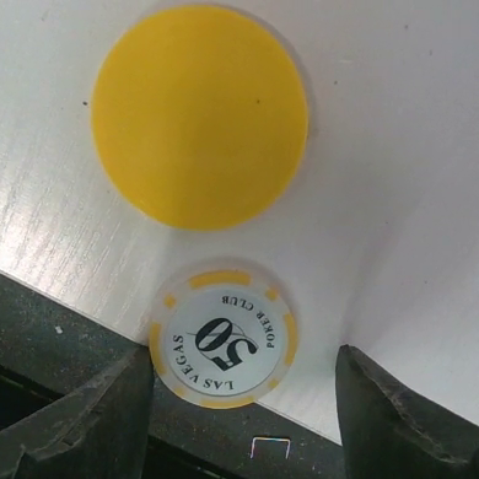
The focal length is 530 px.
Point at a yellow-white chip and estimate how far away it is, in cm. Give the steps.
Pixel: (221, 337)
Opposite edges: (210, 272), (237, 407)
Size in the image = √((237 − 210)² + (407 − 272)²) = 138 px
Actual size ≈ 3.9 cm
Distance = focal length × actual size / size in the image = 530 × 3.9 / 138 = 15.0 cm
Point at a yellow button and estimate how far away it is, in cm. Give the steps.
Pixel: (200, 98)
Opposite edges: (92, 117), (307, 117)
Size in the image = 307 − 92 = 215 px
Actual size ≈ 4.9 cm
Distance = focal length × actual size / size in the image = 530 × 4.9 / 215 = 12.1 cm
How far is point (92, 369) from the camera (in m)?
0.16
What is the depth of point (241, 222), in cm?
13.1
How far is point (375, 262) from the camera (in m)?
0.14
